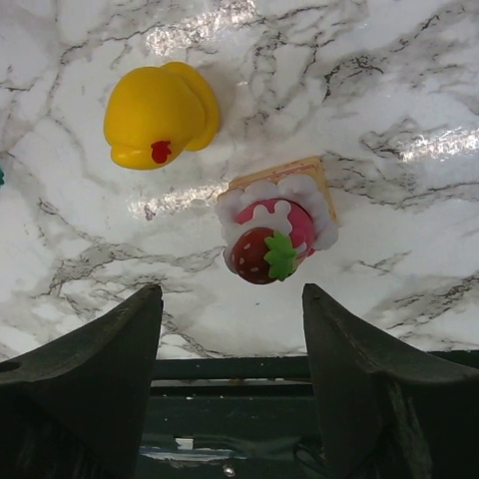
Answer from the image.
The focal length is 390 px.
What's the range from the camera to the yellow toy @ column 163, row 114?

The depth is 14.5 cm.

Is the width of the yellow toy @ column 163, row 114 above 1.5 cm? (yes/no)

yes

